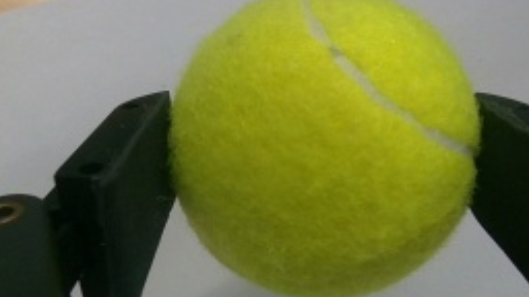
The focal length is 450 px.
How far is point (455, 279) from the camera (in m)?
0.200
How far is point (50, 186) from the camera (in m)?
0.198
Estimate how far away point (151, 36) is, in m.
0.253
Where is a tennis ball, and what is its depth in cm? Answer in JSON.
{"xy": [325, 128], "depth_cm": 8.1}
